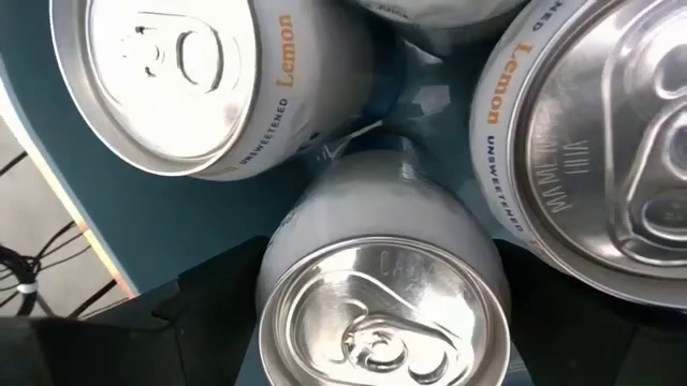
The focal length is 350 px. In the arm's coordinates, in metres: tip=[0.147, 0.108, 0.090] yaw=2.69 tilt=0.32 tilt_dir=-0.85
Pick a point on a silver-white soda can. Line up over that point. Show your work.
Silver-white soda can: at (382, 311)
Where the gripper would land: (378, 256)
Error right in the image: about 0.009 m
Error up in the image: about 0.003 m
Image right, in the arm's axes = (cos(yaw), sin(yaw)) = (cos(2.69), sin(2.69)) = (-0.900, 0.436)
Image up, in the arm's axes = (-sin(yaw), cos(yaw)) = (-0.436, -0.900)
Move = error right * image right + error up * image up = 0.009 * (-0.900, 0.436) + 0.003 * (-0.436, -0.900) = (-0.009, 0.001) m
New position = tip + move = (0.147, 0.108) + (-0.009, 0.001) = (0.138, 0.109) m
Distance to move = sqrt((-0.009)^2 + 0.001^2) = 0.009 m
Lined up already (within 0.02 m)? 0.009 < 0.02, so yes
